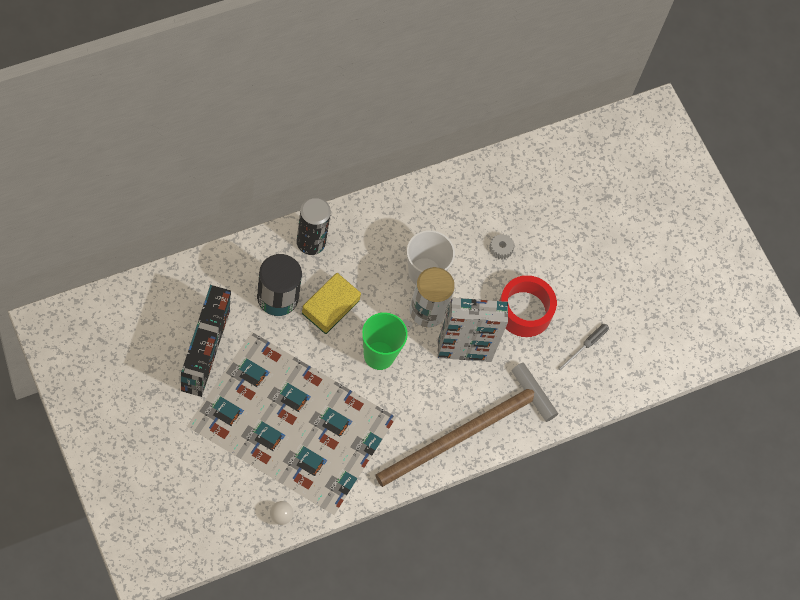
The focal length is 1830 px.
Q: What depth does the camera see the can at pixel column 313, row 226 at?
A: 3.19 m
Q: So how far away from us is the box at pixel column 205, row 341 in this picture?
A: 3.11 m
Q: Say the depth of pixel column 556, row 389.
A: 3.25 m
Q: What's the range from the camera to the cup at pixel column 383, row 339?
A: 3.24 m
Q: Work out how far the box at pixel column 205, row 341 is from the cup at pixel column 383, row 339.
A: 0.33 m
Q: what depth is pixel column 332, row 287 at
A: 3.24 m
